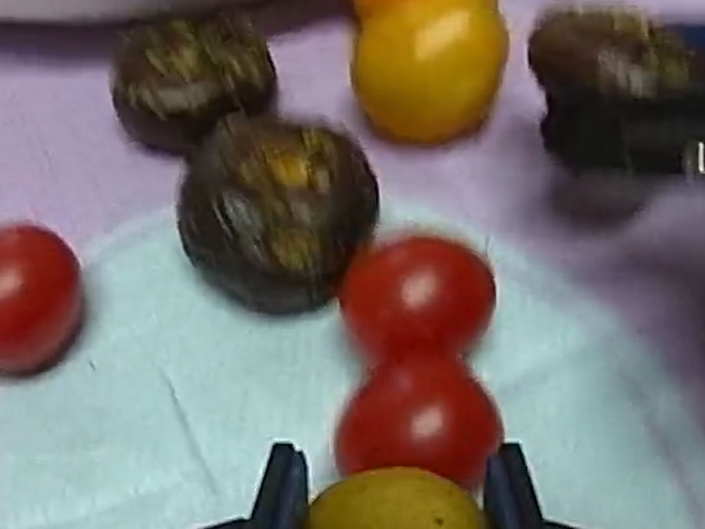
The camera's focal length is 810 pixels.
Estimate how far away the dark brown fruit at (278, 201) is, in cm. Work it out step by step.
Actual size ≈ 4.2 cm
Endpoints: (223, 291), (325, 126)
Size in the image = sqrt((325 - 223)^2 + (291 - 126)^2) = 194 px
Depth = focal length * actual size / size in the image = 810 * 4.2 / 194 = 17.5 cm
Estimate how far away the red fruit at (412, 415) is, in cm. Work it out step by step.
Actual size ≈ 2.7 cm
Endpoints: (347, 409), (501, 424)
Size in the image = sqrt((501 - 347)^2 + (424 - 409)^2) = 155 px
Depth = focal length * actual size / size in the image = 810 * 2.7 / 155 = 14.1 cm
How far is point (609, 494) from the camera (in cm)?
15.4
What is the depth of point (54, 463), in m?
0.147
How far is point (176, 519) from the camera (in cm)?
14.3
